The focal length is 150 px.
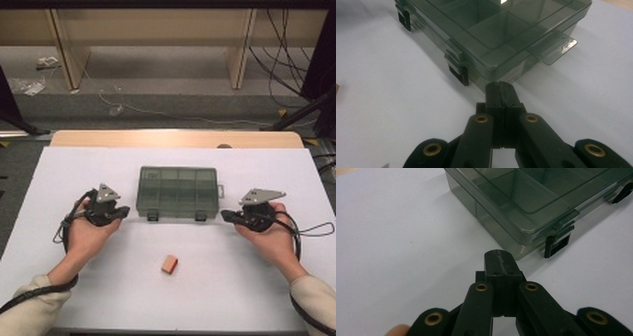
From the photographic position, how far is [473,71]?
0.405ft

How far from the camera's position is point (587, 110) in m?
0.13

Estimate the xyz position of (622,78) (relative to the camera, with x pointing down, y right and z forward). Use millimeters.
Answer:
(-5, 139, 152)

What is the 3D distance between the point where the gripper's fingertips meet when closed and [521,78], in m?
0.05

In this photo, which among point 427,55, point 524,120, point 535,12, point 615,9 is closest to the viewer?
point 524,120

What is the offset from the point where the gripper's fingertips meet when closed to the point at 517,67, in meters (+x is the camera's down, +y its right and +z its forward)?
(-0.019, 0.016, 0.003)

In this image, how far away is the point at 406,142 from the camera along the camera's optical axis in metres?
0.12

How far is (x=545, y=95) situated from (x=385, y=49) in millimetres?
190

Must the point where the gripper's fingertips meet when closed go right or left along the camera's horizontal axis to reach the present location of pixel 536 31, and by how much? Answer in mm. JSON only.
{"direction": "right", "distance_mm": 36}

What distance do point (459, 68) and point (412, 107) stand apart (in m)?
0.06

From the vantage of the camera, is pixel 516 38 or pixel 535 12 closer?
pixel 516 38

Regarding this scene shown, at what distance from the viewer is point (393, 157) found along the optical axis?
11.6 centimetres

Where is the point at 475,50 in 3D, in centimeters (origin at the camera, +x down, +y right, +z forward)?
(-2.7, -0.7, 12.0)

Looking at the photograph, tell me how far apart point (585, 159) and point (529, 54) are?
8.8 cm

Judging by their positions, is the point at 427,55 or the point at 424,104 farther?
the point at 427,55

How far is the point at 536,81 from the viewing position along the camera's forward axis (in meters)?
0.15

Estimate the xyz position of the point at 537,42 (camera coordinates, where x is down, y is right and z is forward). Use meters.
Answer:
(-0.034, 0.042, 0.122)

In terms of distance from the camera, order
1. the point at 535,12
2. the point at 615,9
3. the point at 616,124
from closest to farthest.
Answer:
the point at 616,124, the point at 535,12, the point at 615,9

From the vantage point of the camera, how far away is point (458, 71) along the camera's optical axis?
0.442 ft

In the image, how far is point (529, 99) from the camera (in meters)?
0.14

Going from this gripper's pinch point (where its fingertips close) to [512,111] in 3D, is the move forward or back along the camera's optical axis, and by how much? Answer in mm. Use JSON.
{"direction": "back", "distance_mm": 36}

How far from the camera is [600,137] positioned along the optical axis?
0.399ft

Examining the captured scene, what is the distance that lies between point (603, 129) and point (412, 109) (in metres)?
0.17

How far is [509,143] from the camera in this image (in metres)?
0.08

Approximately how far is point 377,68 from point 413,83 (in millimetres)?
51

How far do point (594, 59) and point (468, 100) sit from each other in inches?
5.75

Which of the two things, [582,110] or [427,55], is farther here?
[427,55]
